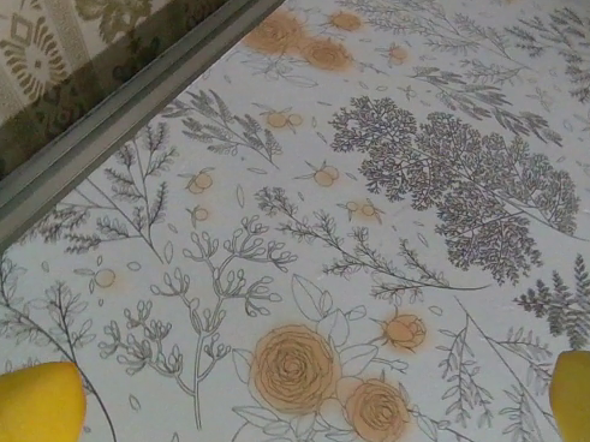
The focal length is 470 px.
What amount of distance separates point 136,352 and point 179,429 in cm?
3.8

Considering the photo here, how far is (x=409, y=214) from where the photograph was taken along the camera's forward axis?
0.257 m

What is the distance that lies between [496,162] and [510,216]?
3.8 cm

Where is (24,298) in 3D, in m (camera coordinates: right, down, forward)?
(-0.121, 0.035, 0.213)

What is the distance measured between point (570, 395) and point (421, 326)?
141mm

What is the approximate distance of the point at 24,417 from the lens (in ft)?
0.261

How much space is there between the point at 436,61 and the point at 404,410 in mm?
230

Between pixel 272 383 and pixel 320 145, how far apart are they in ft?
0.443

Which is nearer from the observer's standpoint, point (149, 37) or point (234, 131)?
point (234, 131)

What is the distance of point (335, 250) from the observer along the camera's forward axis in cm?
24.2

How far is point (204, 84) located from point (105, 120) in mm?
62

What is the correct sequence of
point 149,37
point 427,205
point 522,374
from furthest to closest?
point 149,37
point 427,205
point 522,374

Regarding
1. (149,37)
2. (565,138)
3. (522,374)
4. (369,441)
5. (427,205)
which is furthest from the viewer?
(149,37)

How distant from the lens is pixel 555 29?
354 mm

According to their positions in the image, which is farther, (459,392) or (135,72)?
(135,72)

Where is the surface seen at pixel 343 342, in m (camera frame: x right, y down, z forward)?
(0.023, 0.057, 0.219)

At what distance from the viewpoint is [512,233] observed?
0.259 m

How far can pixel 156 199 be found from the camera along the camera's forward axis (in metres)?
0.244

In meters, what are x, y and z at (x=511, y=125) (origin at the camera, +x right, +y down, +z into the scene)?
(0.141, -0.062, 0.299)

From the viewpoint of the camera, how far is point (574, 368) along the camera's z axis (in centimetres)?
8.5

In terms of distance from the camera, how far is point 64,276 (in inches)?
8.63

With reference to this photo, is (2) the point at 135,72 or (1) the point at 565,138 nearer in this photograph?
(1) the point at 565,138

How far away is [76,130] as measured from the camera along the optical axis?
26.4cm
